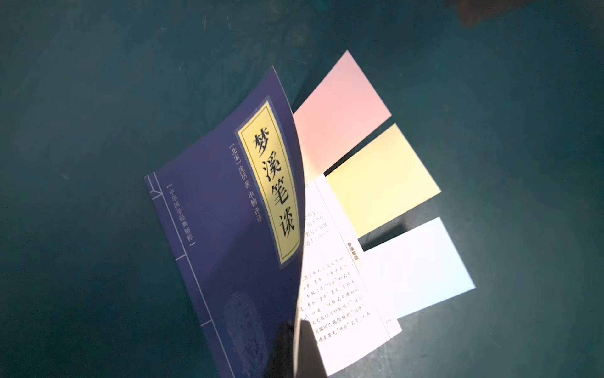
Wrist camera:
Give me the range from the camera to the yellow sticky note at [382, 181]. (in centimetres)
That's 17.1 centimetres.
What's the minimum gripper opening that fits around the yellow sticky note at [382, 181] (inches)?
I'd say 2.9 inches.
